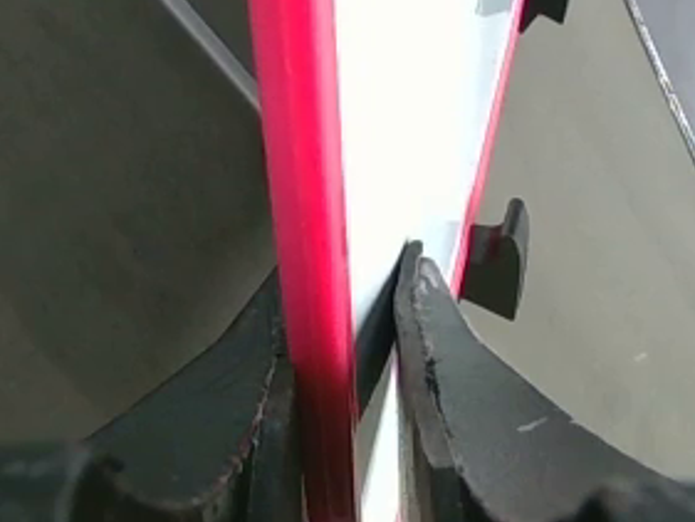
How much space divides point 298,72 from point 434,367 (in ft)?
0.115

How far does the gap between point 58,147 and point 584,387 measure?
216mm

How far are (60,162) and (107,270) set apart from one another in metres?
0.023

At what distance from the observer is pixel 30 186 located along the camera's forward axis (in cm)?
18.1

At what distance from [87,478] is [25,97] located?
0.161 meters

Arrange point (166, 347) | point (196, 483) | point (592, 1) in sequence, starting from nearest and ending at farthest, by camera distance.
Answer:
point (196, 483), point (166, 347), point (592, 1)

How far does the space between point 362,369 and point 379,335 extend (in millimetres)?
10

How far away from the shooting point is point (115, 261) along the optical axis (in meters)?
0.194

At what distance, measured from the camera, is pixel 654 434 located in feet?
1.235

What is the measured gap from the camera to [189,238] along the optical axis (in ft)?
0.691

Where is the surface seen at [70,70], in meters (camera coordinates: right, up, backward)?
(-0.057, 0.039, -0.195)

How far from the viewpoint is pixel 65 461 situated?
38 mm

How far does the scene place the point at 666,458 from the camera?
14.94 inches

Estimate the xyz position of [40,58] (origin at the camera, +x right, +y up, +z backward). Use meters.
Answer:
(-0.062, 0.041, -0.190)

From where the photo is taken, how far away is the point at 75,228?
188 mm

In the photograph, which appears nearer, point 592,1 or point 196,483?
point 196,483

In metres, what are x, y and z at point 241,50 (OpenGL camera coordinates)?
(-0.027, 0.053, -0.241)

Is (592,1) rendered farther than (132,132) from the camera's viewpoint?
Yes

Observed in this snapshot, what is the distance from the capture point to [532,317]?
32.4 centimetres

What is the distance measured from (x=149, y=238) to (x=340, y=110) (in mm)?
121

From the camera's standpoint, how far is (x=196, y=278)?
8.27 inches

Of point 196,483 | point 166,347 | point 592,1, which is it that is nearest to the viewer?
point 196,483
